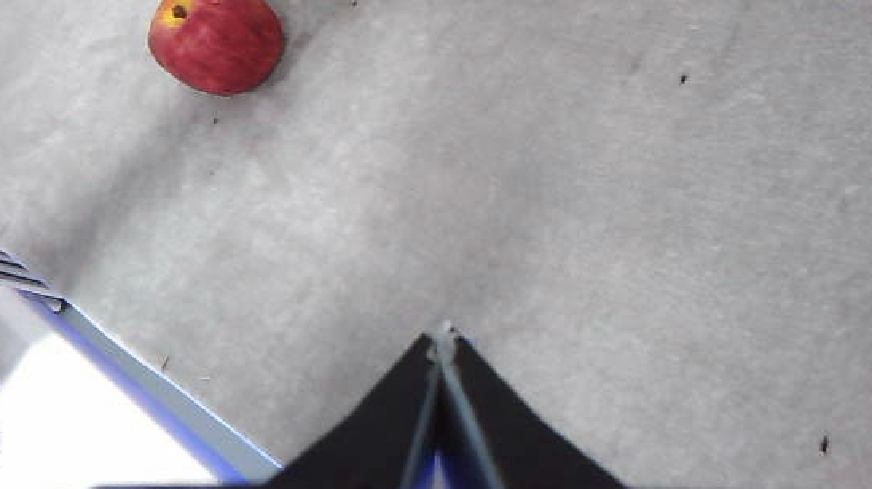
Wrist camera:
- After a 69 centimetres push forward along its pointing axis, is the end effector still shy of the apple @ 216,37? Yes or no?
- no
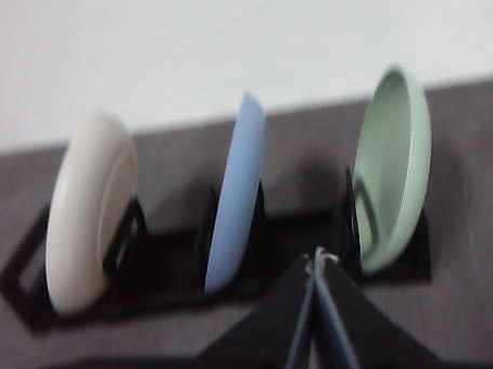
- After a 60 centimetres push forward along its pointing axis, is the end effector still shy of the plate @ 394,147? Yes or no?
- no
